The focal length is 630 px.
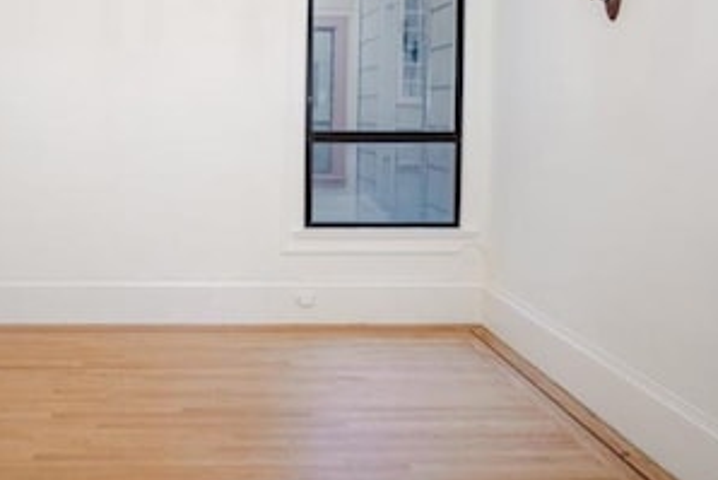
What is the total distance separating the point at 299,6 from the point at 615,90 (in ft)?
6.08

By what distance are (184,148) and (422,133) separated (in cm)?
157

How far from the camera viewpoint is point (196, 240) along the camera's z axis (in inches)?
157

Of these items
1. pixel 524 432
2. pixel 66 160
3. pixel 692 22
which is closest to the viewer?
pixel 692 22

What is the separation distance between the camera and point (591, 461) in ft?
9.65

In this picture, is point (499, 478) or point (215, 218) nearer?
point (499, 478)

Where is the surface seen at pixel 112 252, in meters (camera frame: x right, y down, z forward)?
(-1.58, 0.08, 3.86)

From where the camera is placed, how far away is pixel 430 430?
306 cm

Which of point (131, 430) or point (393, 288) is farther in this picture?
point (393, 288)

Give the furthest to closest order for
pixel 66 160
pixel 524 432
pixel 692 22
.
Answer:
pixel 66 160, pixel 524 432, pixel 692 22

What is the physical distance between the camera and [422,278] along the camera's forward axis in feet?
14.4

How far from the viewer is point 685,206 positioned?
269 centimetres

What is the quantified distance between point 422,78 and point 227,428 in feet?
8.63

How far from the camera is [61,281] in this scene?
3805mm

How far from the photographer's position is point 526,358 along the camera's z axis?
3932 mm

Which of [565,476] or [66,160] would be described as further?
[66,160]

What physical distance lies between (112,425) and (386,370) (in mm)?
1484

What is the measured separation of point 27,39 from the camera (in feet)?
11.3

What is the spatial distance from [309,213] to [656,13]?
221 centimetres

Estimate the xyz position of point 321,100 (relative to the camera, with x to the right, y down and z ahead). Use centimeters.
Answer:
(-26, -92, 409)

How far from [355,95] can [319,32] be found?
1.58 feet

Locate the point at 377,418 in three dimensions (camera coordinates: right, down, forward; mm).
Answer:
(37, 776, 3118)

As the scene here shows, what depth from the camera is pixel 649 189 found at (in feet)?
9.42
